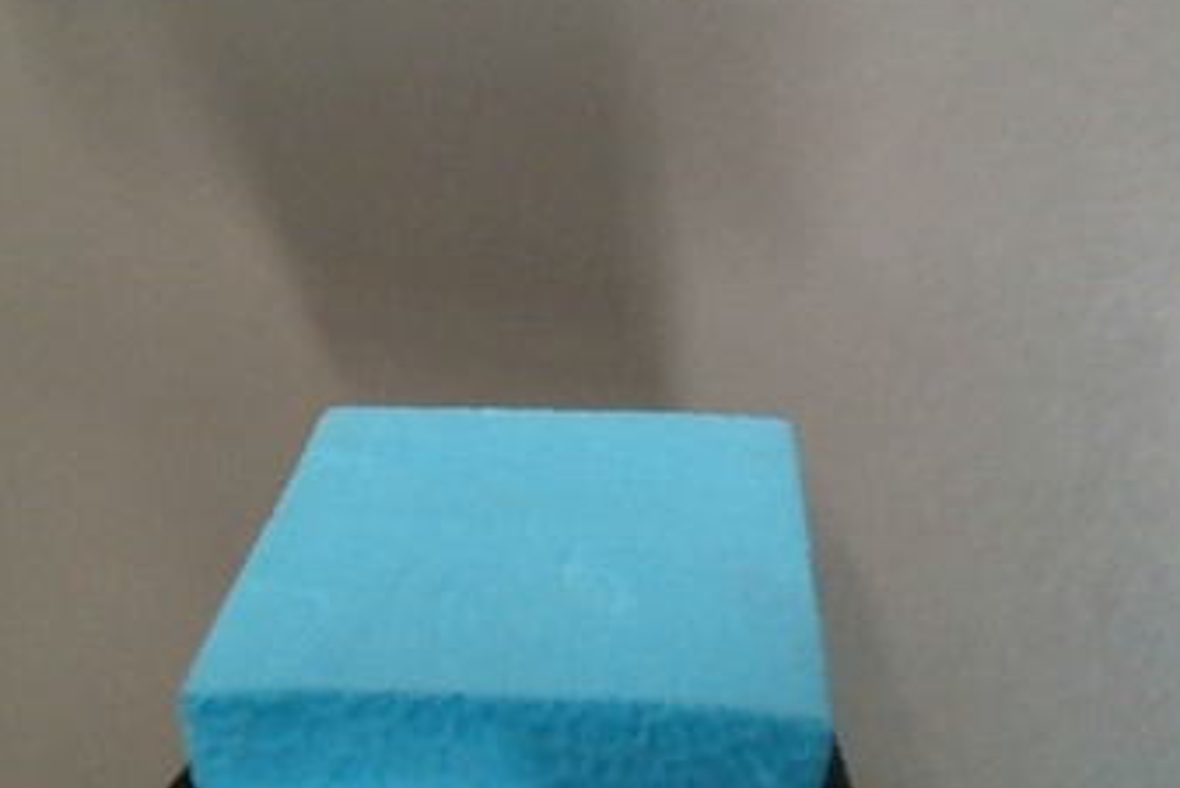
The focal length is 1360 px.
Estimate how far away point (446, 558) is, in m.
0.137
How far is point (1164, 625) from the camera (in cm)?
24.4
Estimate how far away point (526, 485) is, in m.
0.151
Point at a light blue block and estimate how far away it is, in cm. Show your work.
Pixel: (505, 702)
Edges: (190, 752), (824, 752)
Size in the image = 824 - 190 = 634 px
True size ≈ 5.6 cm
Depth = focal length * true size / size in the image = 1360 * 5.6 / 634 = 12.0 cm
